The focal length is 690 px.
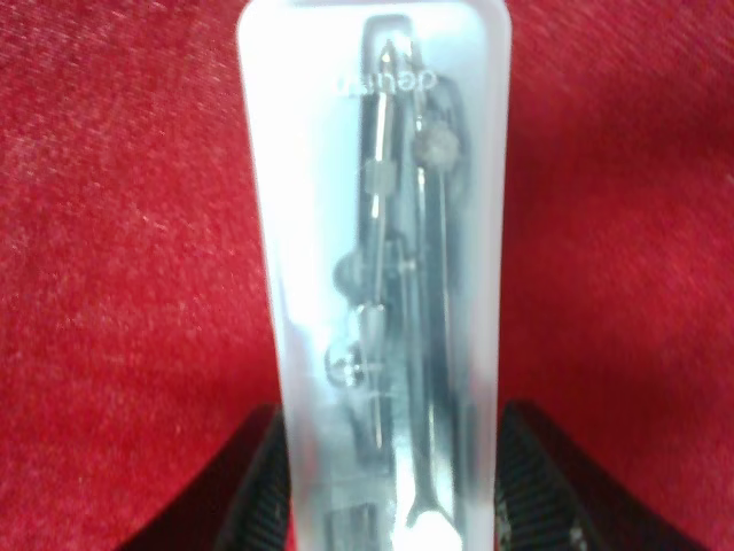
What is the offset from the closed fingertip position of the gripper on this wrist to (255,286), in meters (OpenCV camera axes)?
(-0.037, -0.028, 0.072)

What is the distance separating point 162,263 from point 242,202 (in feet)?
0.091

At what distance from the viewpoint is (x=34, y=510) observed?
21.2cm

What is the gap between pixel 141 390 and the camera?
20.3cm

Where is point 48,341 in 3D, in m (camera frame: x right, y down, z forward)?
(-0.089, 0.017, 0.193)

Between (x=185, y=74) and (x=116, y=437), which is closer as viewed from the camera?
(x=185, y=74)

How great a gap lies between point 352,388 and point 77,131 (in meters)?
0.106

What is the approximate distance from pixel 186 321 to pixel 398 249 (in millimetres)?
105

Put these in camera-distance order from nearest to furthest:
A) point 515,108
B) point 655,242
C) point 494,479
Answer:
point 494,479 < point 515,108 < point 655,242

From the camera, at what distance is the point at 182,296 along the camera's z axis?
19.4 cm

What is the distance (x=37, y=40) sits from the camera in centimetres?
16.4

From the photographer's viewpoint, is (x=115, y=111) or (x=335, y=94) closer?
(x=335, y=94)

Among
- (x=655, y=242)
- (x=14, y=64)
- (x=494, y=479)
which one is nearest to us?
(x=494, y=479)

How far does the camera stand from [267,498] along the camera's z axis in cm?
10.0

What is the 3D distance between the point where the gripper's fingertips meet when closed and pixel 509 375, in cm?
10.5

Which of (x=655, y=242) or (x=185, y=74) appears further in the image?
(x=655, y=242)

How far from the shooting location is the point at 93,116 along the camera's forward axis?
0.566 ft

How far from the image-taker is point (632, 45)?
188 mm

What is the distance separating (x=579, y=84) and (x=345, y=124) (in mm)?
109

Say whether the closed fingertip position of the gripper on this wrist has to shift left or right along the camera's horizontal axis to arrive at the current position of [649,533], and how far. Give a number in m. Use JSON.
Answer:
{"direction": "right", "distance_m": 0.028}

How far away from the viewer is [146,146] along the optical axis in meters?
0.177

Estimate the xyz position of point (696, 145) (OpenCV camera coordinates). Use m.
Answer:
(0.093, -0.038, 0.201)

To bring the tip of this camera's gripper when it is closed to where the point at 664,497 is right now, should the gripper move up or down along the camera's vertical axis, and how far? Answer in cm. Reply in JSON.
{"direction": "down", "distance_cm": 4.8}

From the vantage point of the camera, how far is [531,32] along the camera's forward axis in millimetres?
182

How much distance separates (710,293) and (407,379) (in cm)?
14.7

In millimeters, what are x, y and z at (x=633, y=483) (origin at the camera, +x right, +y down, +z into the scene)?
(91, 71, 245)

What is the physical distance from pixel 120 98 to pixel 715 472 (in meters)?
0.229
